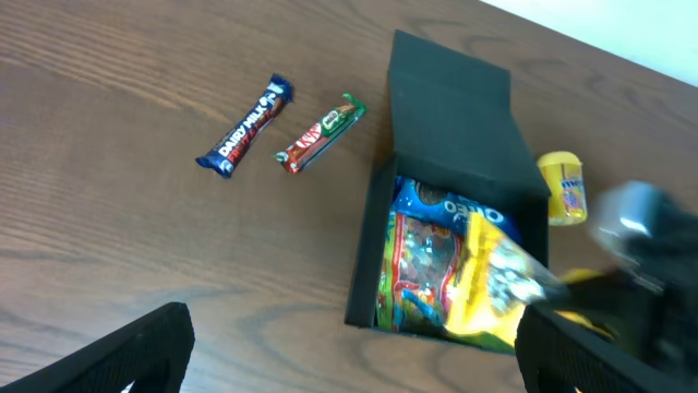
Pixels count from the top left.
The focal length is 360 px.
**I want to know how far the Haribo packet at <420, 277> is from the camera. Use inches. Format: JSON**
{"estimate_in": 15.6}

**Checking alignment with the Haribo packet at <420, 277>: does the arm go left or right? Format: JSON**
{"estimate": "right"}

